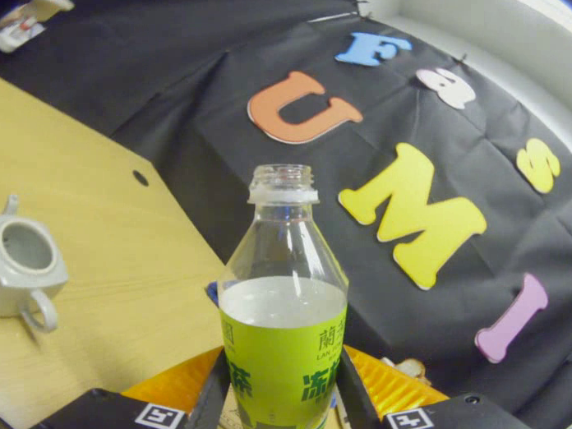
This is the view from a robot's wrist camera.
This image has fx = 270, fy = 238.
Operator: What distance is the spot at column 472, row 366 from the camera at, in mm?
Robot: The spot at column 472, row 366 sits about 459 mm away.
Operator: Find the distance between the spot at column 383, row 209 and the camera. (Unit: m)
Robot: Roughly 0.641 m from the viewpoint.
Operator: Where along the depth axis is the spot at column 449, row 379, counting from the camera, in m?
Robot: 0.467 m, roughly.
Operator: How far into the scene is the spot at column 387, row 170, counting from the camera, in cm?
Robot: Roughly 67.2 cm from the viewpoint.
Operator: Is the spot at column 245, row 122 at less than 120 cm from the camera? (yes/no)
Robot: Yes.
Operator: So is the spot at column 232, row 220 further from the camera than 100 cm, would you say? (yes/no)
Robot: No.
